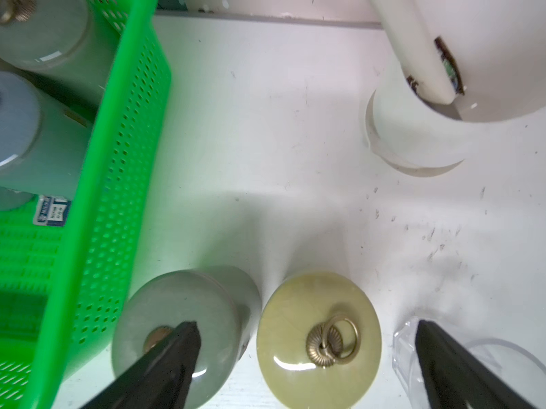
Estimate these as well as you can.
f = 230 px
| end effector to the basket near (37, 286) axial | 10.5 cm |
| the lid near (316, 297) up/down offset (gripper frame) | 2.4 cm down |
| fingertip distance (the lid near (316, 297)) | 4.7 cm |
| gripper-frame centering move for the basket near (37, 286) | 26.9 cm left / 8.4 cm down |
